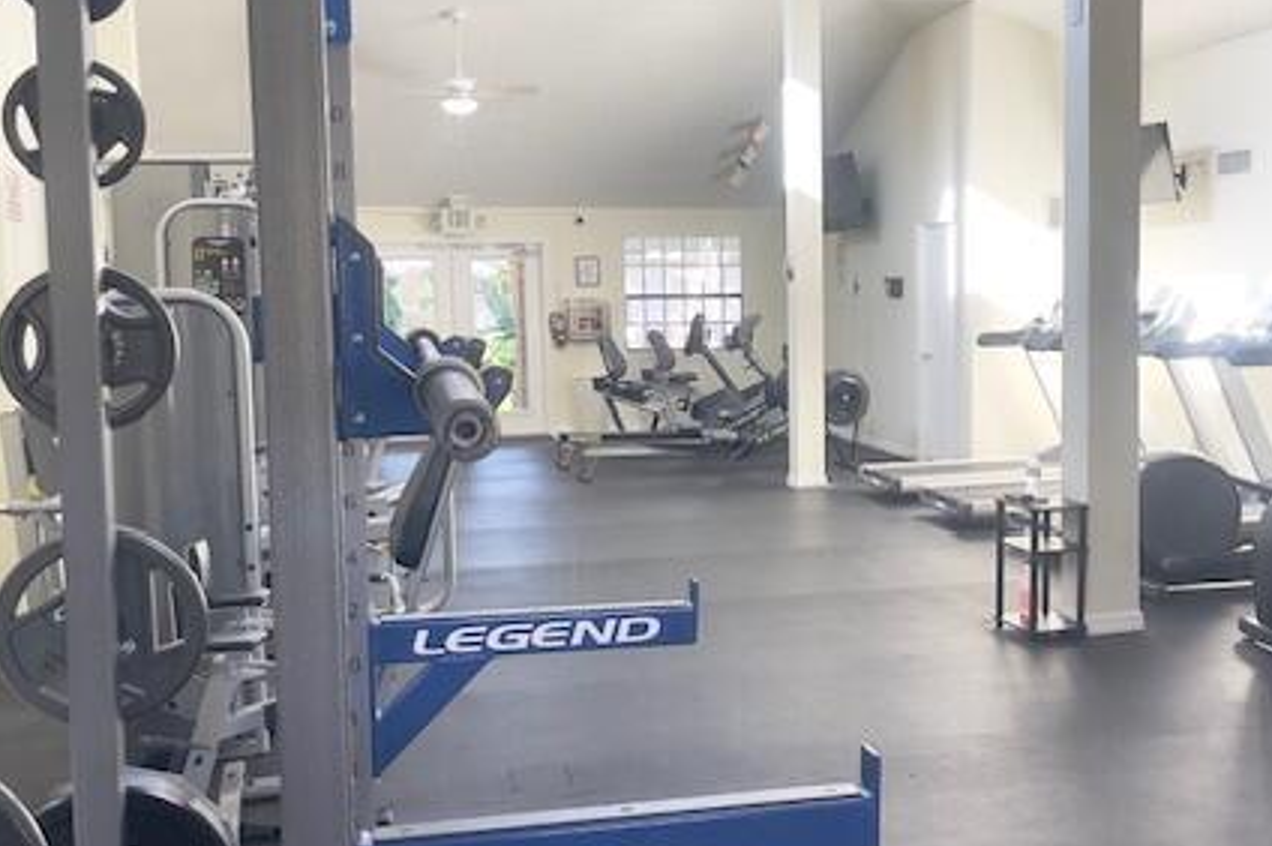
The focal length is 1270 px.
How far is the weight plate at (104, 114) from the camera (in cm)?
185.1
